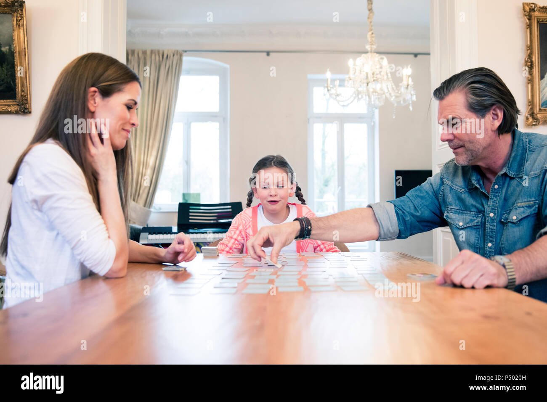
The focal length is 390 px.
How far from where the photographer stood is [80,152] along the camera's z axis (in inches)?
47.7

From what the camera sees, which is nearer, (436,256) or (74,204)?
(74,204)

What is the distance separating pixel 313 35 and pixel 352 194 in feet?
8.21

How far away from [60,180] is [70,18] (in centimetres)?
220

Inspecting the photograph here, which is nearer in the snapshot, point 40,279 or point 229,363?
point 229,363

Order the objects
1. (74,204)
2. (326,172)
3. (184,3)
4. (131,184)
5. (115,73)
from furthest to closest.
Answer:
(326,172), (184,3), (131,184), (115,73), (74,204)

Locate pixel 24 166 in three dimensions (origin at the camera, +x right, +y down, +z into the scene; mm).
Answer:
(-718, -100, 1117)

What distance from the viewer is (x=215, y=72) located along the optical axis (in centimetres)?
606

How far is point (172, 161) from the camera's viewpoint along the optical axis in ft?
19.8

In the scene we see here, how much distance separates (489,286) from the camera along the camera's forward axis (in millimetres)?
939

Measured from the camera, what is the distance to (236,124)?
5785mm

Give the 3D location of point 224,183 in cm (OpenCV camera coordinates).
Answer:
(-77, -27, 603)

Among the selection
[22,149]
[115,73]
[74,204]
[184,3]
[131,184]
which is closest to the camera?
[74,204]

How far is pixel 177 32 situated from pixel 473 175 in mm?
5280

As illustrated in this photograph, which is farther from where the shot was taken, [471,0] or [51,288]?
[471,0]

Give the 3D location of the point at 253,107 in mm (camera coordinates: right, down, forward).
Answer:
(-306, -1408, 5801)

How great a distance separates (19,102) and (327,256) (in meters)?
2.47

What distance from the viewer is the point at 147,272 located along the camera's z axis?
1204 mm

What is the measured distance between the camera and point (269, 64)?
582 centimetres

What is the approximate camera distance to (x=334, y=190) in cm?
614

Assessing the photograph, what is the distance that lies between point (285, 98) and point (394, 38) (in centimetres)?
190

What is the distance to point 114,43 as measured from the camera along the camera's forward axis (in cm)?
288

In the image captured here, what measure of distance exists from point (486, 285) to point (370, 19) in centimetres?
357
